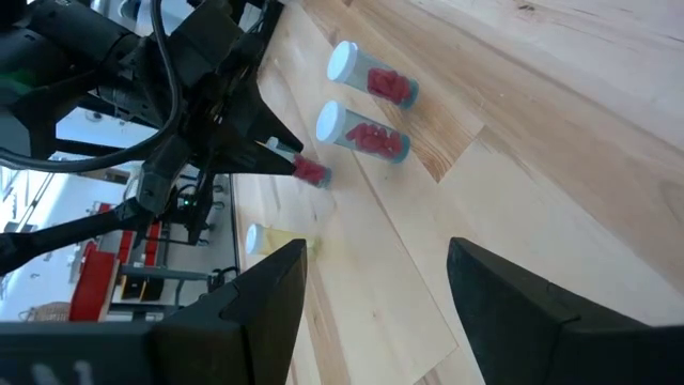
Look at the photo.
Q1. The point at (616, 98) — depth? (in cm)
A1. 13.4 centimetres.

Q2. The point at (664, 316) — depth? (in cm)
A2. 10.9 centimetres.

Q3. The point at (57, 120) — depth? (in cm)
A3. 22.0 centimetres.

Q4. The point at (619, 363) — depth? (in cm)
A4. 4.6 centimetres.

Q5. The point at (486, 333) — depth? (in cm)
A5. 8.1 centimetres.

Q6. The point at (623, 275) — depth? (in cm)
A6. 12.0 centimetres.

